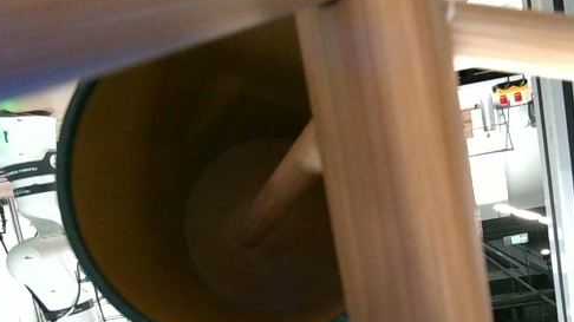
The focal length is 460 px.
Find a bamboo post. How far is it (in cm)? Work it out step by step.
Location: (378, 61)
Edges: (323, 164), (463, 142)
Span in pixels = √((463 − 323)² + (164 − 142)²) = 142 px
Actual span ≈ 2.2 cm
Distance from the camera = focal length × actual span ÷ span in pixels = 460 × 2.2 ÷ 142 = 7.1 cm
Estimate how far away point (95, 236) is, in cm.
10.2
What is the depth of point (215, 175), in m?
0.172
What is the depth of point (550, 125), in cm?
49.5
